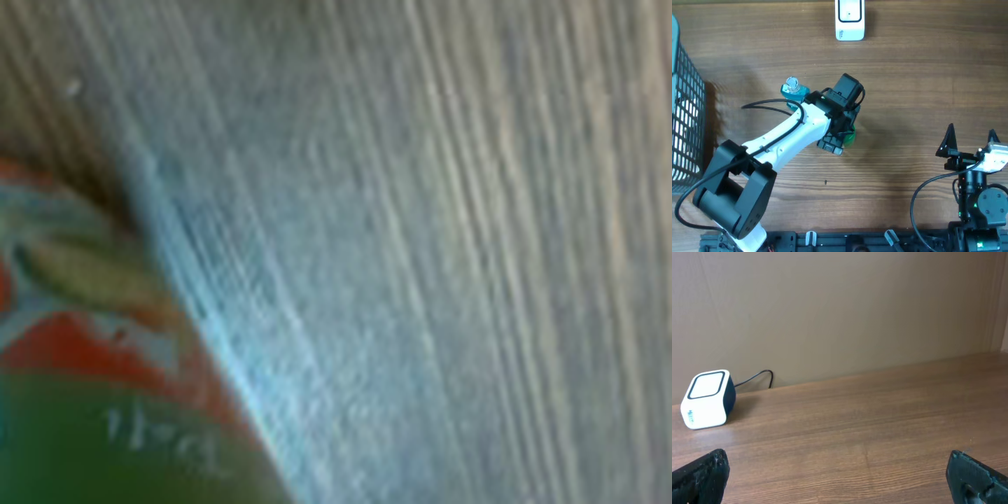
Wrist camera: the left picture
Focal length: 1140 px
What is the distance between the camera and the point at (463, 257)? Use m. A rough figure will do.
Roughly 0.15 m from the viewpoint.

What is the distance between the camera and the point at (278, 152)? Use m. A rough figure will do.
Roughly 0.13 m from the viewpoint.

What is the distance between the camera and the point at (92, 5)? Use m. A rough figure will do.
Roughly 0.11 m from the viewpoint.

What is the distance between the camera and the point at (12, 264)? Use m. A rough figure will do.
Roughly 0.09 m from the viewpoint.

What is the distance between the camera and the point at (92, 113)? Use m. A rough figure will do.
Roughly 0.12 m from the viewpoint.

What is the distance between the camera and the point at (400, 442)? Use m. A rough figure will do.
Roughly 0.16 m from the viewpoint.

